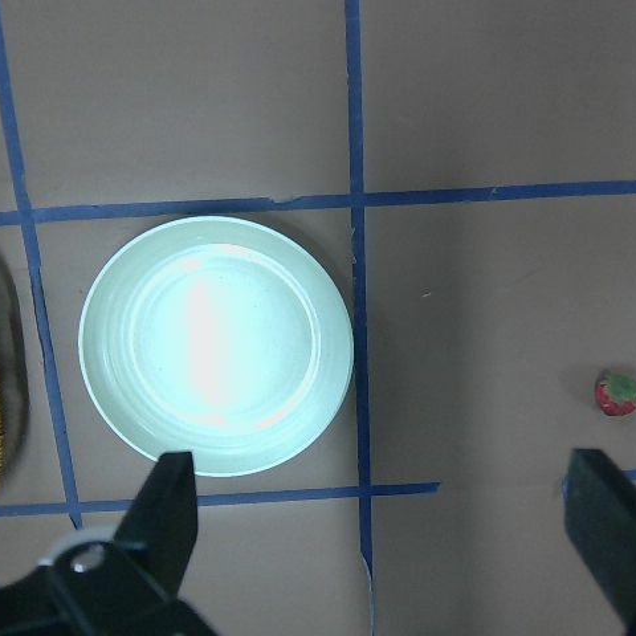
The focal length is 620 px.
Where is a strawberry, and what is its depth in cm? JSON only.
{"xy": [618, 391], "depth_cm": 47.7}
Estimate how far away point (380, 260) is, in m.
0.462
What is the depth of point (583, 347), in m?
0.486
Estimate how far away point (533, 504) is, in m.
0.521
